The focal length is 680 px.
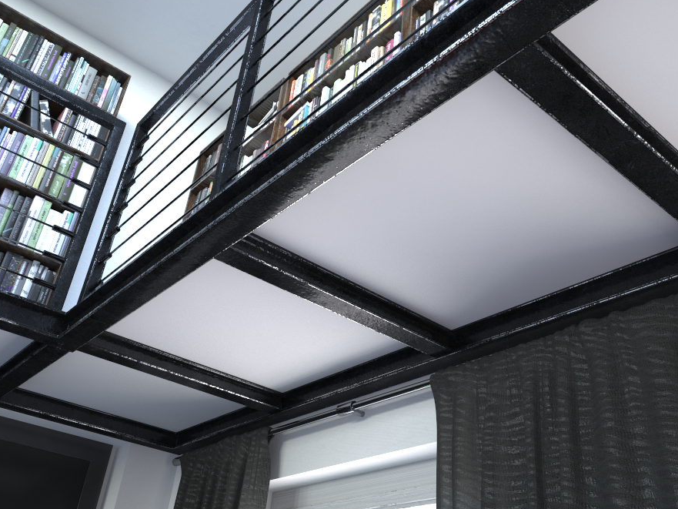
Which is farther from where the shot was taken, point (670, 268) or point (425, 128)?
point (670, 268)

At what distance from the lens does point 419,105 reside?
46.0 inches

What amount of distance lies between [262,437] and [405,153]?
63.3 inches

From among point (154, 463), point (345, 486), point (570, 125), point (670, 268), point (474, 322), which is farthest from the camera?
point (154, 463)

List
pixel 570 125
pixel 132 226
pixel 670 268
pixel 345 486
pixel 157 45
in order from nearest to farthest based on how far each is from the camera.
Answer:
pixel 570 125 → pixel 670 268 → pixel 345 486 → pixel 132 226 → pixel 157 45

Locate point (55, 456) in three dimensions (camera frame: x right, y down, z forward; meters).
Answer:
(-1.26, 0.90, 3.10)

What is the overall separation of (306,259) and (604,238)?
743 mm

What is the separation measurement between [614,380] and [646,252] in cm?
32

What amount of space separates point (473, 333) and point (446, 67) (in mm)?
1125

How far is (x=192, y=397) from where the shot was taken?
2.84 meters

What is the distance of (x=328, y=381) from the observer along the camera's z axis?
8.32ft

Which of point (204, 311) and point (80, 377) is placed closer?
point (204, 311)

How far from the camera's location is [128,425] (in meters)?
3.19

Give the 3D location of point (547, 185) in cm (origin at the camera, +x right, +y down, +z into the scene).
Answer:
(45, -15, 145)

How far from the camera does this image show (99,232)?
3493 millimetres

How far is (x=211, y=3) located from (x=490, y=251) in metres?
2.56

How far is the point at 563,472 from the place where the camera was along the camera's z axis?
1.55 meters

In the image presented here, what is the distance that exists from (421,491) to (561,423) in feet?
2.40

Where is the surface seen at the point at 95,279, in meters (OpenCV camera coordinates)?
(-0.82, 0.08, 2.31)

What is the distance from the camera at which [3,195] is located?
9.80 ft

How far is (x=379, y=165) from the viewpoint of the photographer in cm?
144

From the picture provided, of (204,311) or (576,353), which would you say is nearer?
(576,353)

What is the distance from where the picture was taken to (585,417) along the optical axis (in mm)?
1606
